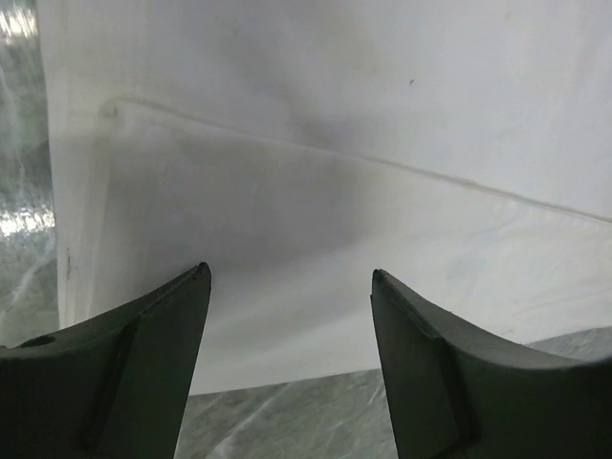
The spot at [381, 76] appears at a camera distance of 151 millimeters.
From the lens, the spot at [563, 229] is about 256 millimeters away.
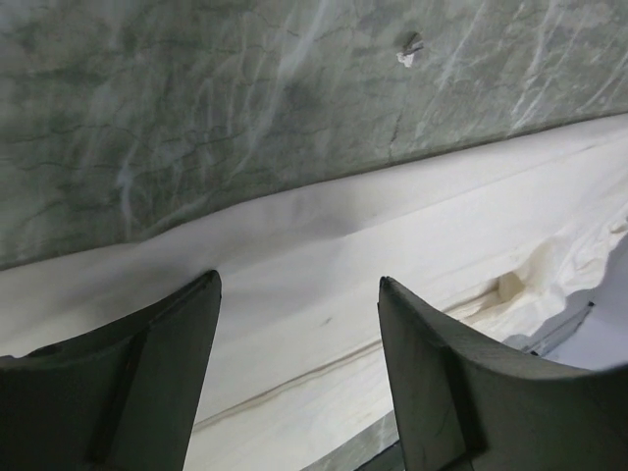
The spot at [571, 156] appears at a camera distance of 270 millimeters.
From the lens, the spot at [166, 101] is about 108 millimeters away.
